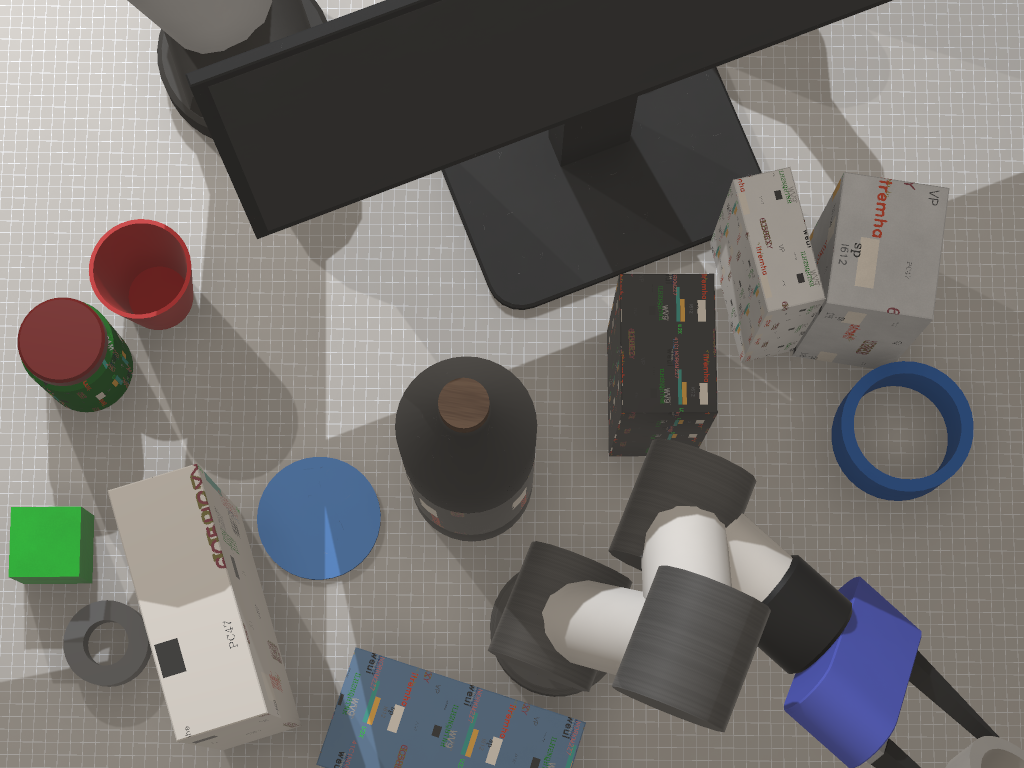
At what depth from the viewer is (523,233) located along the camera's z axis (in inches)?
62.51

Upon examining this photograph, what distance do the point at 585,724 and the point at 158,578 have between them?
33.6 centimetres

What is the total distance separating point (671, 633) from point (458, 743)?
285 mm

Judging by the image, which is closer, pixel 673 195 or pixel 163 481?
pixel 163 481

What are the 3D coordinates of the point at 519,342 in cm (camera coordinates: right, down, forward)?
(0.5, -3.0, 158.2)

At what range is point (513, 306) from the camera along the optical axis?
1.579m

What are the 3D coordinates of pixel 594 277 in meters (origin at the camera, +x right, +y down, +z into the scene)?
(0.060, -0.078, 1.581)

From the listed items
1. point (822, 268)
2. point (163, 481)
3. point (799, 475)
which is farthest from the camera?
point (799, 475)

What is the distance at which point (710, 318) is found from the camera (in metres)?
1.406

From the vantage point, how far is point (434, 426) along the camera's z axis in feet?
4.226

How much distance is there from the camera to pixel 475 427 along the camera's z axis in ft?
4.139

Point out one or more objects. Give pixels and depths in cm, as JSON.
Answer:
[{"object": "box", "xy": [661, 361], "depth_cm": 140.0}]

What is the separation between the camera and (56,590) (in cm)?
154.7

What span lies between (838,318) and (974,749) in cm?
29.6

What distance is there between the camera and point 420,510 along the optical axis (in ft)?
5.028

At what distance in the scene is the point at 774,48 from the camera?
162.6 cm

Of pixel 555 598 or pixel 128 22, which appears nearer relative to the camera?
pixel 555 598

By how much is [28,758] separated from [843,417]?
624mm
